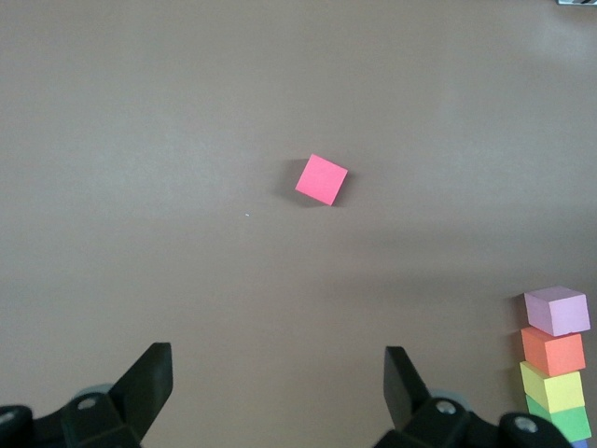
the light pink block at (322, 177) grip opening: 6.1 centimetres
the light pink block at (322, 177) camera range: 54.7 centimetres
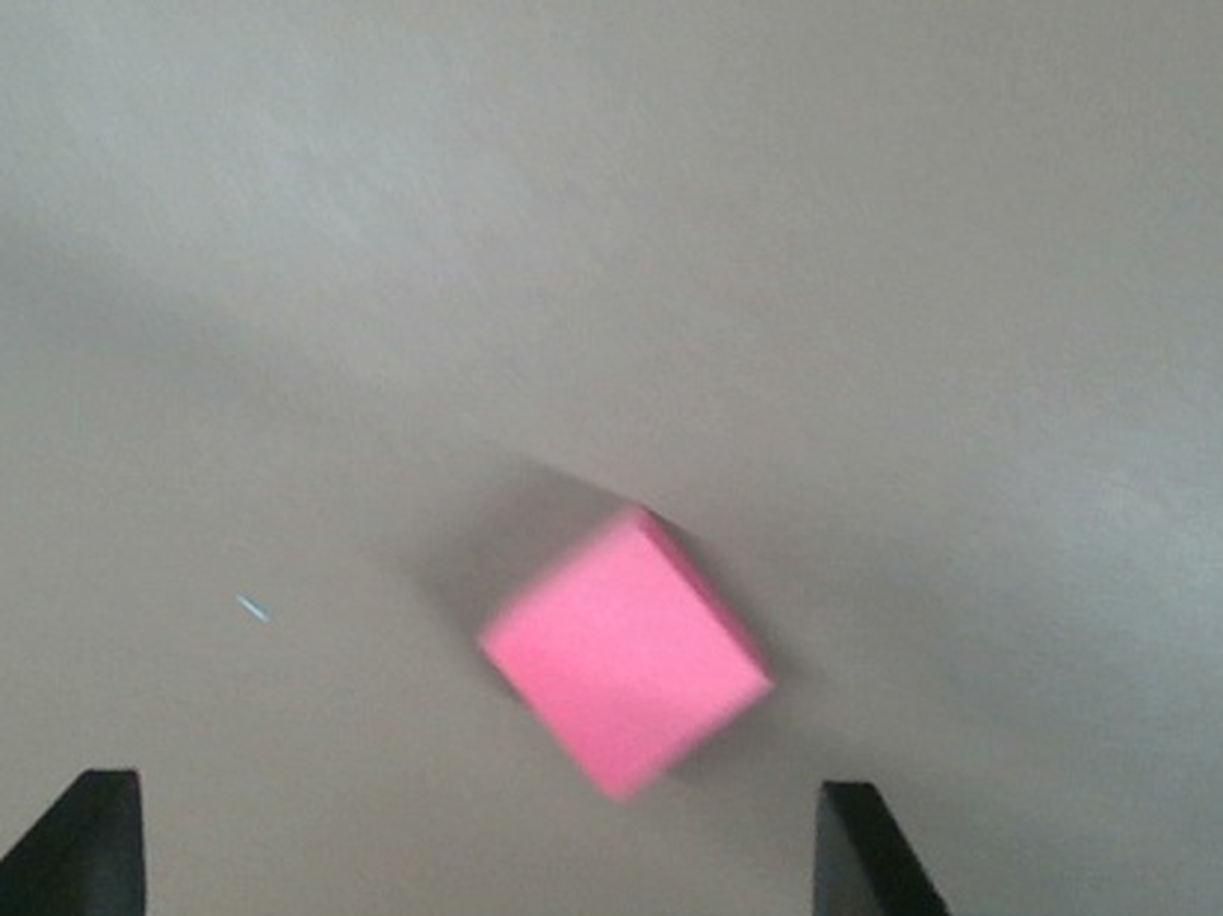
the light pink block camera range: 34.0 centimetres
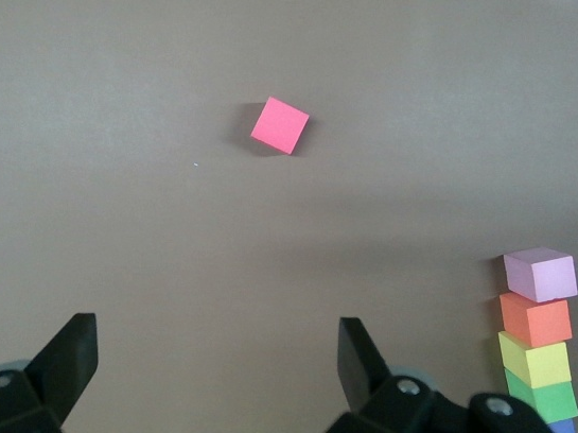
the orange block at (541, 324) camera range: 60.4 centimetres
